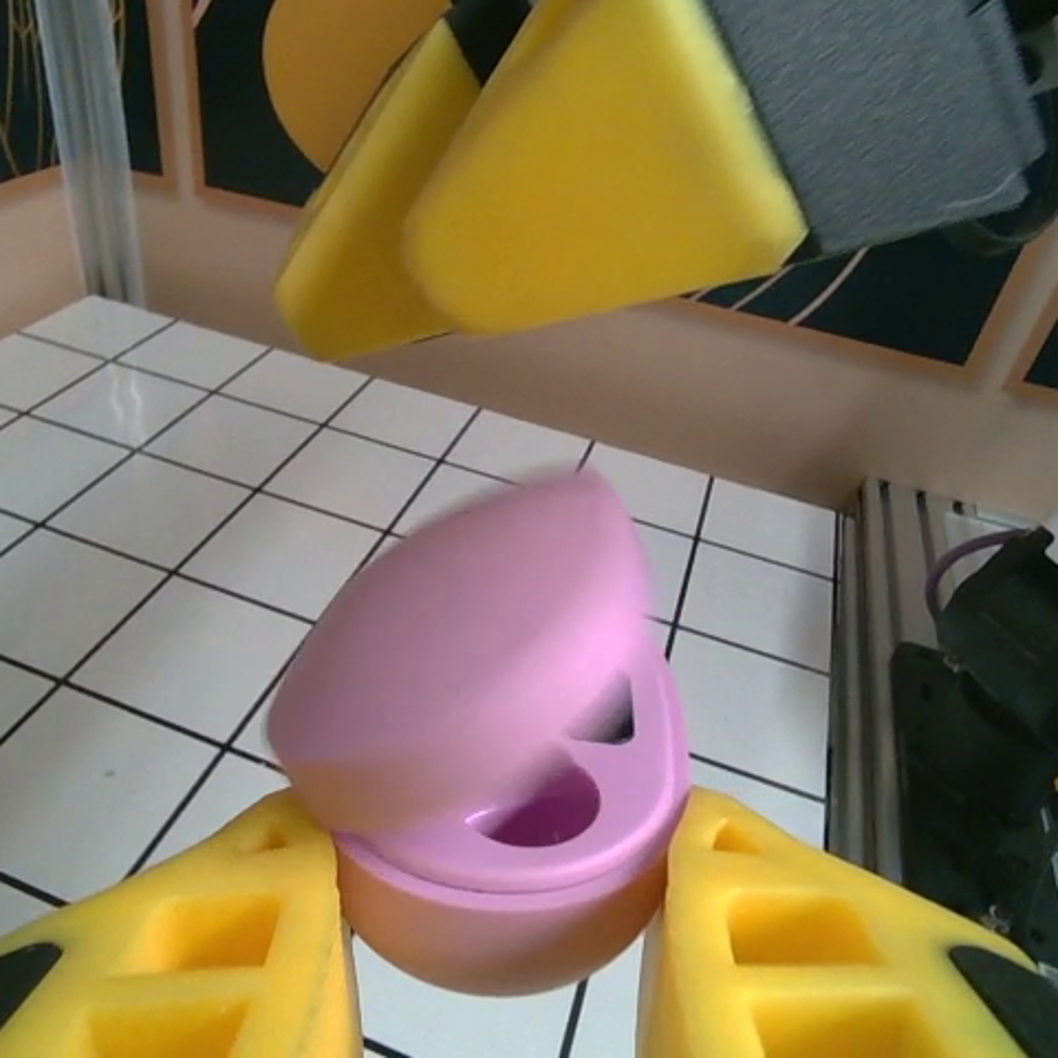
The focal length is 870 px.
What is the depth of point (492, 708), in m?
0.076
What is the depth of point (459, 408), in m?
0.736
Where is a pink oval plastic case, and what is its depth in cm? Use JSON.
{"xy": [477, 715], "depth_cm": 7.6}
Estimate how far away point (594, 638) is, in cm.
8.4
